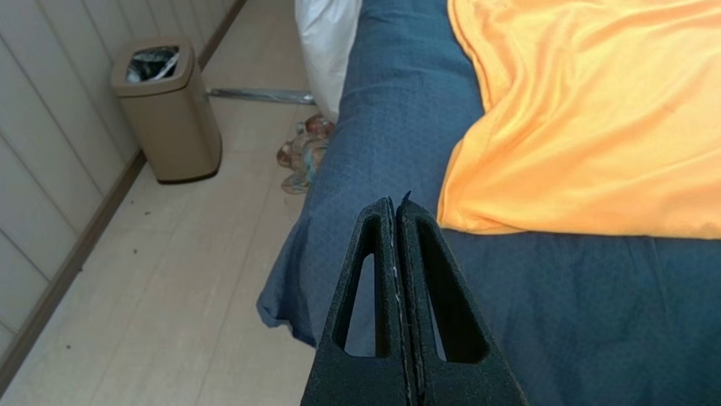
Estimate the distance from the camera to the spot at pixel (x=217, y=323). Measure in inches. Tell me briefly.
Answer:
35.5 inches or so.
How far off is the spot at pixel (x=77, y=69) from whoever took this picture in inches? Answer in a sentence.
Answer:
That's 37.7 inches.
Is the spot at pixel (x=231, y=222) less than 80 inches away from where the picture was taken? (Y/N)
Answer:
Y
Find the depth of the spot at pixel (x=638, y=211). Measure in inches. Tell me briefly.
Answer:
Roughly 12.4 inches.
How far off is the spot at pixel (x=638, y=211) from the spot at pixel (x=205, y=206) in inches? Tell me briefly.
Answer:
Close to 37.1 inches.
Would the spot at pixel (x=566, y=19) be farther from the viewpoint than the spot at pixel (x=205, y=206)? (Y/N)
Answer:
N
